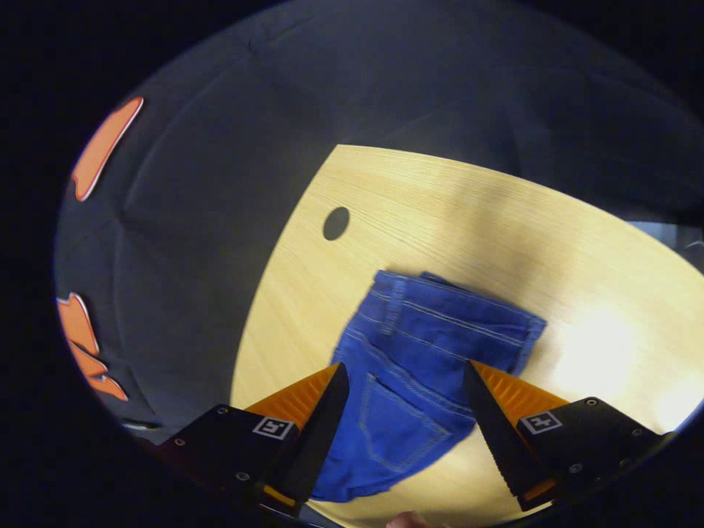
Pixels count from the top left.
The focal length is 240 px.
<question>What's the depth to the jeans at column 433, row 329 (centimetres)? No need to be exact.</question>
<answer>Somewhere near 19 cm.</answer>
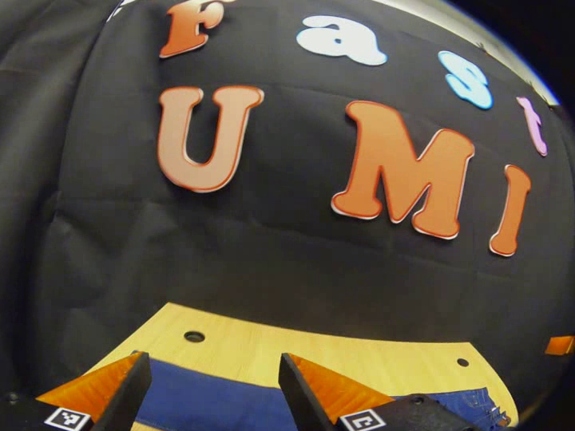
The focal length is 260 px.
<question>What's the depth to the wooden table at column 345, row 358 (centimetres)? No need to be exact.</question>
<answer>Somewhere near 60 cm.</answer>
